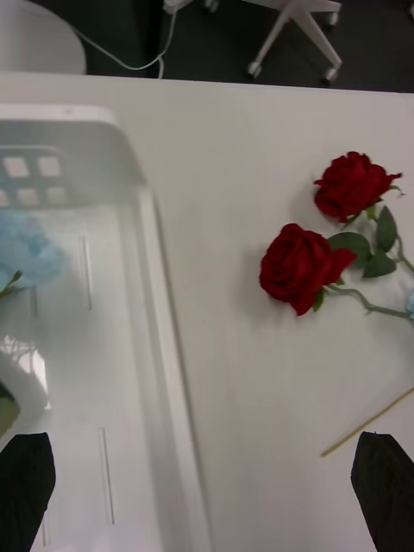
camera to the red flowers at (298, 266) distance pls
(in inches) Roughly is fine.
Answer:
The camera is 13 inches from the red flowers at (298, 266).
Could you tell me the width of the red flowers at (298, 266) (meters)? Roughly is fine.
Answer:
Around 0.07 meters, I'd say.
